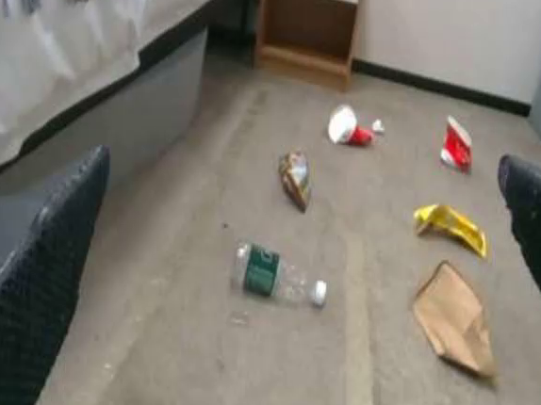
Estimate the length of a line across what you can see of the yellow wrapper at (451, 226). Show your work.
Real size: about 17.2 cm
Endpoints: (414, 213), (485, 239)
Size in the image = sqrt((485 - 414)^2 + (239 - 213)^2) = 76 px
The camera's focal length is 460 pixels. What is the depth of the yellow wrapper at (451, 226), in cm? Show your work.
Depth = focal length * real size / size in the image = 460 * 17.2 / 76 = 104.1 cm
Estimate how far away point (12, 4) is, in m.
0.479
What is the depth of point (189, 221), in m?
0.918
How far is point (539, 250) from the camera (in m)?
0.099
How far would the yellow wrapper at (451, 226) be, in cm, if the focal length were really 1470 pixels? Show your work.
Depth = focal length * real size / size in the image = 1470 * 17.2 / 76 = 332.7 cm
